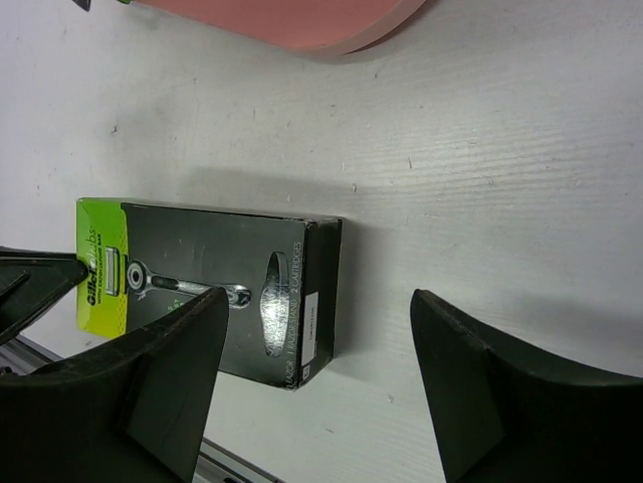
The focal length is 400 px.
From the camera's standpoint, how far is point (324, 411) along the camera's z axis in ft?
0.892

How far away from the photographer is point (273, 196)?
11.32 inches

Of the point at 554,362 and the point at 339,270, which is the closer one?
the point at 554,362

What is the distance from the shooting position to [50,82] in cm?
49.9

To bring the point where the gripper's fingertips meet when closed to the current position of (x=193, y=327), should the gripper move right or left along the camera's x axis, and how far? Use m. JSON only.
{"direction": "left", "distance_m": 0.032}

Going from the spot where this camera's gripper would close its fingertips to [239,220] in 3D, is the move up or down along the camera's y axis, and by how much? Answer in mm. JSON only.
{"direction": "up", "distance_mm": 29}

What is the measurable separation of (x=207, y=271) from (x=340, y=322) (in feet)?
0.299

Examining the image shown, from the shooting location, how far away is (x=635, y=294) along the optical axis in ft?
0.552

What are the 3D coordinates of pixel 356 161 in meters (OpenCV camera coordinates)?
(0.023, -0.049, 0.246)

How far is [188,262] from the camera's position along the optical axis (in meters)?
0.240

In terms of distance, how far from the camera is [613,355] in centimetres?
17.4

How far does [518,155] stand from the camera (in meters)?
0.192

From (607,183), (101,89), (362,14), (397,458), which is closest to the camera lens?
(607,183)

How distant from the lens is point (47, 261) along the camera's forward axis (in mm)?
276

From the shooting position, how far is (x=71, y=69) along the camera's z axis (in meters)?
0.464

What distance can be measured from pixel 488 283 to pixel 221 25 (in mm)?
238

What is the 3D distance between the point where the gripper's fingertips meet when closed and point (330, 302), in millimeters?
102

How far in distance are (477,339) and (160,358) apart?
7.2 cm

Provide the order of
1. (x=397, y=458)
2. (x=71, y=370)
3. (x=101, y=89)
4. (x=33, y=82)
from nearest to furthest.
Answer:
1. (x=71, y=370)
2. (x=397, y=458)
3. (x=101, y=89)
4. (x=33, y=82)

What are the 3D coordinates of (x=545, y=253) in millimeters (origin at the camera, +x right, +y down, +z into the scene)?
(108, 6, 188)

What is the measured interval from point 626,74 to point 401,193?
0.113m

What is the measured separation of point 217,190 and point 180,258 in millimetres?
96

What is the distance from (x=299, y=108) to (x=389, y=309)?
0.146 meters

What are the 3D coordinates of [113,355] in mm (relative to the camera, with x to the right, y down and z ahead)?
(-43, 24, 82)

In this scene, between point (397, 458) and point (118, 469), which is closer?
point (118, 469)

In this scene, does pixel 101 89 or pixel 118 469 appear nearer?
pixel 118 469

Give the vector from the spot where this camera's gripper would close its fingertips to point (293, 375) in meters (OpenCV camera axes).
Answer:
(-0.011, 0.055, 0.065)
